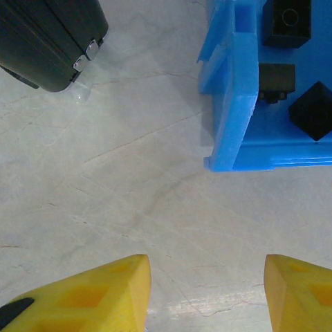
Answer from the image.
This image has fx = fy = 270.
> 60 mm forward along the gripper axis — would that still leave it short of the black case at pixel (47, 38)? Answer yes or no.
yes
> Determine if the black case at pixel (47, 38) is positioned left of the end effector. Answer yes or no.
yes
